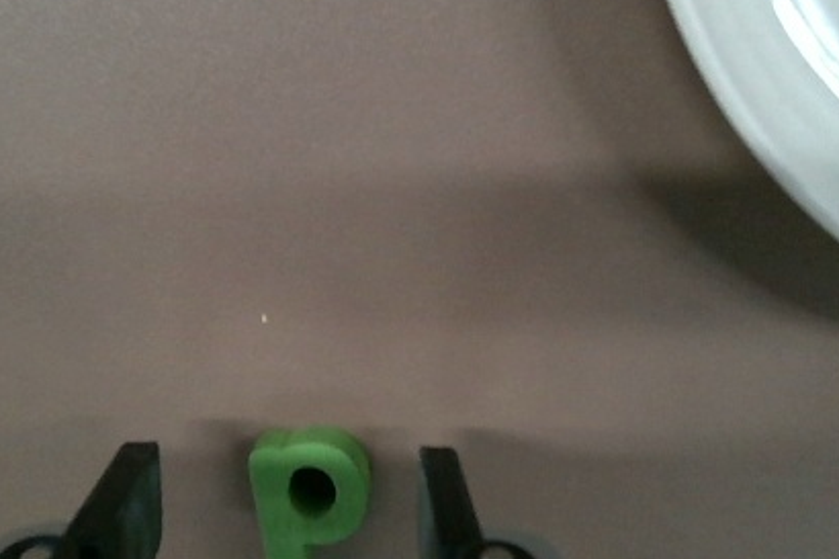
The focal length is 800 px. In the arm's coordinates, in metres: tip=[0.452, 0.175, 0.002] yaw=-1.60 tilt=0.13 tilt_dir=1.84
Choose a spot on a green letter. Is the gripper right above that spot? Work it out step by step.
Green letter: at (301, 500)
Going straight down, the gripper lands at: (295, 481)
Gap right in the picture ≈ 0.001 m
Gap up in the picture ≈ -0.006 m
Picture right, in the arm's axes = (cos(yaw), sin(yaw)) = (cos(-1.60), sin(-1.60)) = (-0.029, -1.000)
Picture up, in the arm's axes = (-sin(yaw), cos(yaw)) = (1.000, -0.029)
Move = gap right · picture right + gap up · picture up = 0.001 · (-0.029, -1.000) + (-0.006) · (1.000, -0.029) = (-0.006, -0.001) m
Goal = tip + move = (0.452, 0.175) + (-0.006, -0.001) = (0.446, 0.174) m
Distance to move = √((-0.006)² + (-0.001)²) = 0.006 m
Lined up (within 0.02 m)? 0.006 < 0.02, so yes
